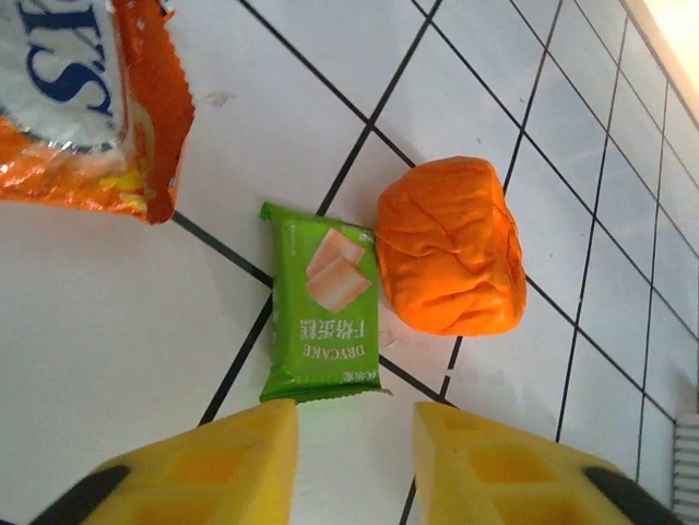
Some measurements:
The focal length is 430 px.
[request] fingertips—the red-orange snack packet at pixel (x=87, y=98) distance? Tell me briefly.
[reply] 4.1 inches from the fingertips.
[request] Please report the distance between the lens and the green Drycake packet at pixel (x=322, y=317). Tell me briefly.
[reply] The camera is 6.4 inches from the green Drycake packet at pixel (x=322, y=317).
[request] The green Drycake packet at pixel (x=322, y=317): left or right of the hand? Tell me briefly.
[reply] Left.
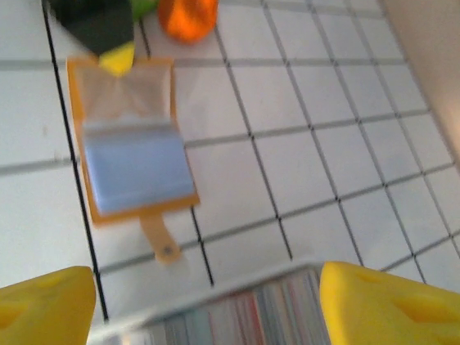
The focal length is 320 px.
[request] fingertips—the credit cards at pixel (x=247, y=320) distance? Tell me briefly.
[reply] 7.2 inches from the fingertips.
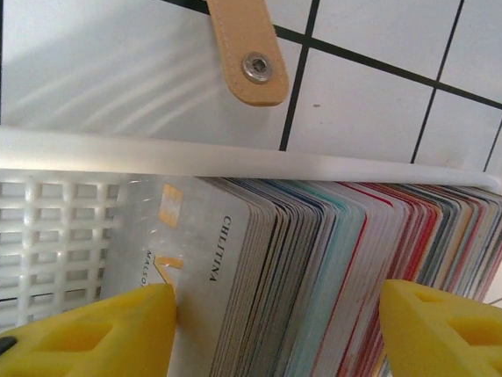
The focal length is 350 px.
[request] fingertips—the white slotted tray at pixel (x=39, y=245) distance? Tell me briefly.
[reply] 2.9 inches from the fingertips.
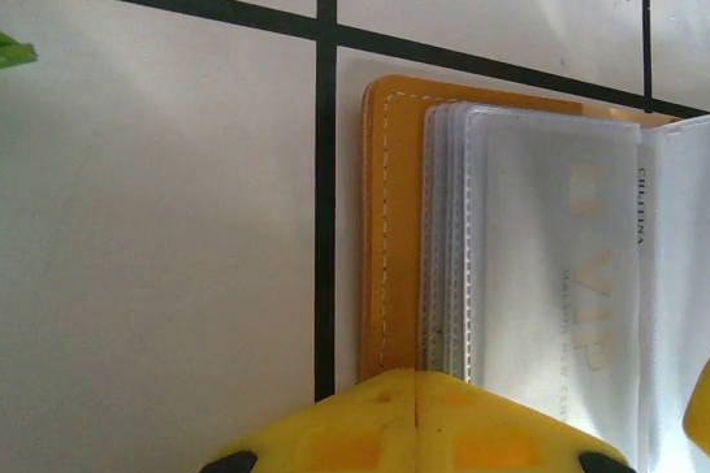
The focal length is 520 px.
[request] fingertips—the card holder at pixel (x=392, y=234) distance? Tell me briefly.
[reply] 1.2 inches from the fingertips.
